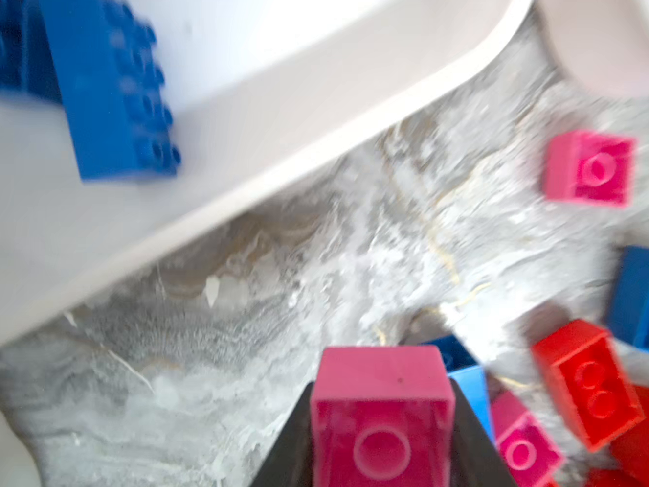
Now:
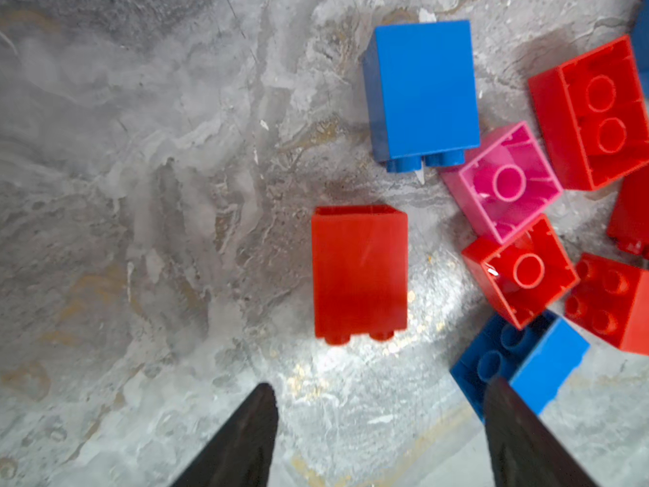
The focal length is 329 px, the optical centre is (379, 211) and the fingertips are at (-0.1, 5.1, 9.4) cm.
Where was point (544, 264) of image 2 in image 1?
out of view
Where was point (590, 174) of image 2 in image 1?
[587, 442]
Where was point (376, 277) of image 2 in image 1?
out of view
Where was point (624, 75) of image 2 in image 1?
[608, 357]
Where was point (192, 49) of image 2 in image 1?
[271, 363]
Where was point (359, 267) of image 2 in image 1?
out of view
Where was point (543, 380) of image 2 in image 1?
out of view
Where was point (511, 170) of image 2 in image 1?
[522, 446]
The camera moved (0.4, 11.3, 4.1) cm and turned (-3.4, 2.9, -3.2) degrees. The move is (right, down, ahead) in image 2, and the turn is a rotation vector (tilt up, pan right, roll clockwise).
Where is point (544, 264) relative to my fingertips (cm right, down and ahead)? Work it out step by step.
Same point in image 1: out of view, so can't triangulate
Depth: about 14.1 cm
Right of the camera: about 7.1 cm
Down from the camera: about 2.1 cm
Offset = (right, down, depth) - fingertips = (7.1, 2.1, 14.1) - (-0.1, 5.1, 9.4) = (7.2, -3.0, 4.7) cm
If I closed now, would that point be between the fingertips? no
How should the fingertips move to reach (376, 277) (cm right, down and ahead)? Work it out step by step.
Same point in image 1: out of view, so can't triangulate
Depth: about 11.1 cm
Right of the camera = (x - centre x) * depth / focal length = (376 - 379) * 11.1 / 329 = -0.1 cm
Down from the camera = (y - centre y) * depth / focal length = (277 - 211) * 11.1 / 329 = 2.2 cm
Offset = (right, down, depth) - fingertips = (-0.1, 2.2, 11.1) - (-0.1, 5.1, 9.4) = (0.0, -2.9, 1.7) cm
If I closed now, would that point be between the fingertips? no
